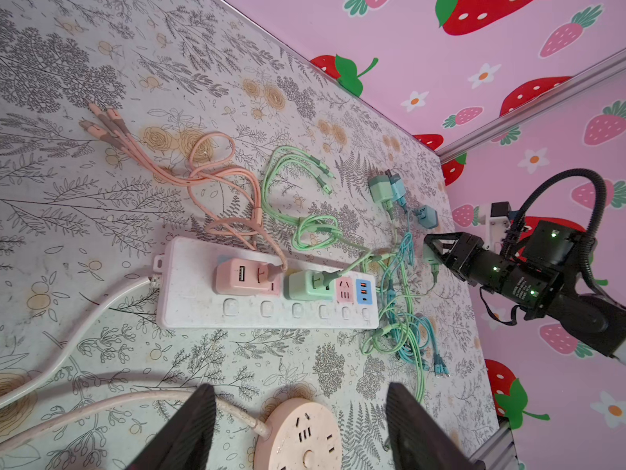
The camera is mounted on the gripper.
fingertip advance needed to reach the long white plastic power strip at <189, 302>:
13 cm.
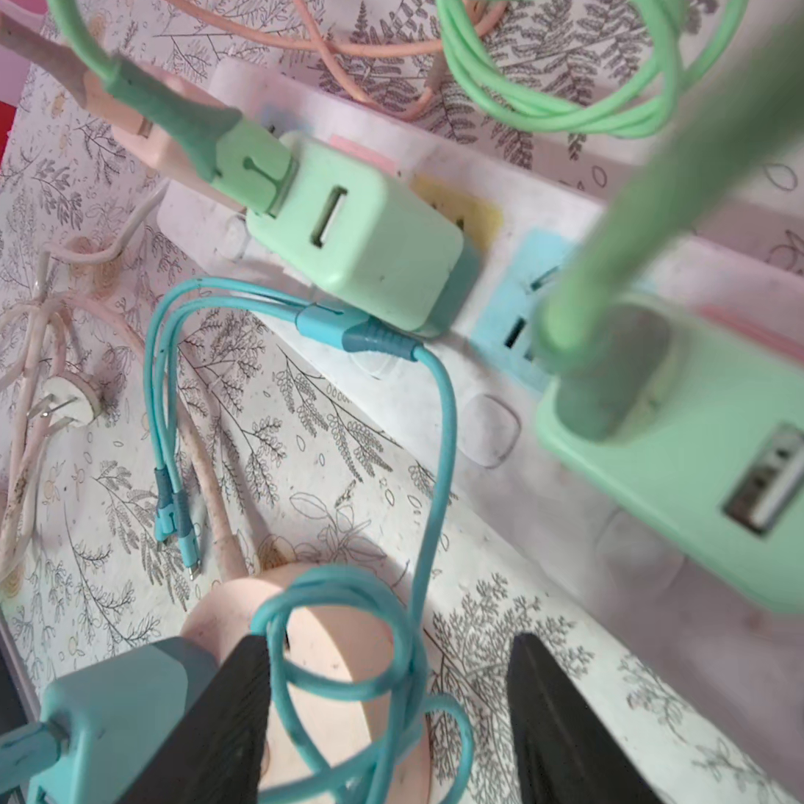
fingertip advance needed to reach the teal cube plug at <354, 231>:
4 cm.
